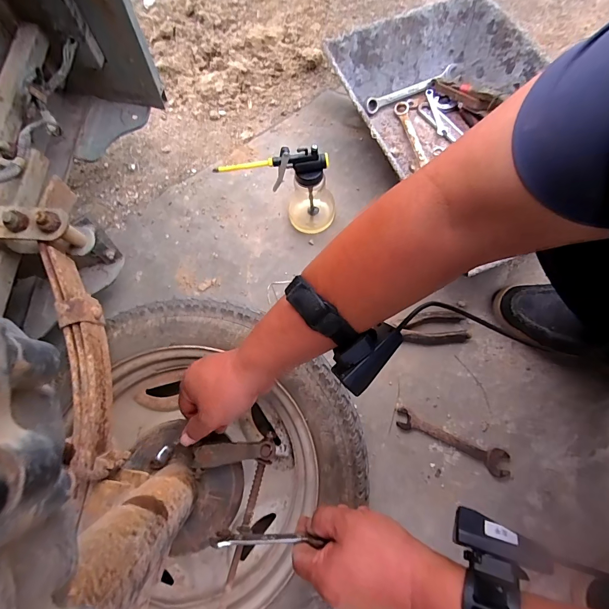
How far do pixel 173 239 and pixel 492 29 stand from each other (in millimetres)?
654

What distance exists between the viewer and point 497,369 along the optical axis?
1.729 feet

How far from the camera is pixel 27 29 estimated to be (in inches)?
17.56

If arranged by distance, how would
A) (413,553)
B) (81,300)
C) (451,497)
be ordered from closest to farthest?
(413,553)
(81,300)
(451,497)

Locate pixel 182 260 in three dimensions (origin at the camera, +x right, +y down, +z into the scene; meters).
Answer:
(-0.206, -0.074, 0.586)

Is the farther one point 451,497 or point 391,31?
point 391,31

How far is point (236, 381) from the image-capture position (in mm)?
319

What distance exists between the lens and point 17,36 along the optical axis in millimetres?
443

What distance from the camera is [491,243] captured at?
22.1 centimetres

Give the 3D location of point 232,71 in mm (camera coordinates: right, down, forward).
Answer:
(-146, -476, 708)

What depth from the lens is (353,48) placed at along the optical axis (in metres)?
0.608

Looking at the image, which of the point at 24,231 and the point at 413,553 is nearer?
the point at 413,553

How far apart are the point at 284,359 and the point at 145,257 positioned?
15.48 inches

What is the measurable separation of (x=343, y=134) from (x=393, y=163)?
0.210 metres

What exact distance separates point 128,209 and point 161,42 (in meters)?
0.428

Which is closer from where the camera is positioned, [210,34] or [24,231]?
[24,231]

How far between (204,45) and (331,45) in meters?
0.312

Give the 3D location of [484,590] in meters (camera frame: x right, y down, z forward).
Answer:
(0.129, 0.205, 0.249)

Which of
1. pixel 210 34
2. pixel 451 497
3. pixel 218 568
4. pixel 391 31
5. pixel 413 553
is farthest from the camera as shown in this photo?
pixel 210 34

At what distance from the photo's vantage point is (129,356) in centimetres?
42.5

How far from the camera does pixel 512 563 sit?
0.904 feet

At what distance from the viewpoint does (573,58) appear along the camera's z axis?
0.165 m

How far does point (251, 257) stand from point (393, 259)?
379mm
